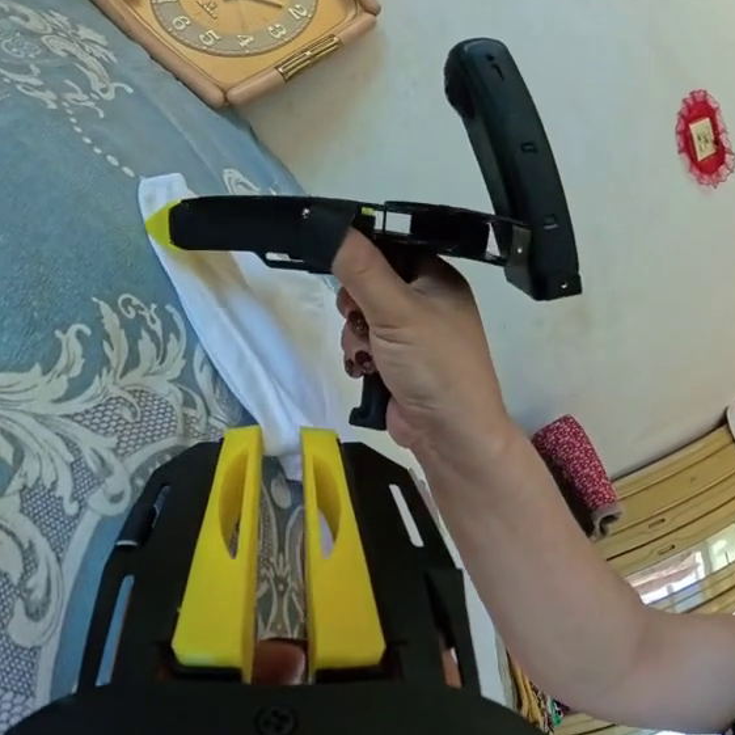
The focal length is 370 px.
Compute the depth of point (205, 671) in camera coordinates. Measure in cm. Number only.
4.6

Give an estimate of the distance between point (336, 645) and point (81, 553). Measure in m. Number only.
0.086

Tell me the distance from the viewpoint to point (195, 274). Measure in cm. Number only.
20.6

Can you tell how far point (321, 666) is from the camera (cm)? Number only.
5.1

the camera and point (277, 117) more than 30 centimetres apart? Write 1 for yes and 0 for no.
1

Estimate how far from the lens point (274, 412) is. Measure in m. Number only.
0.205

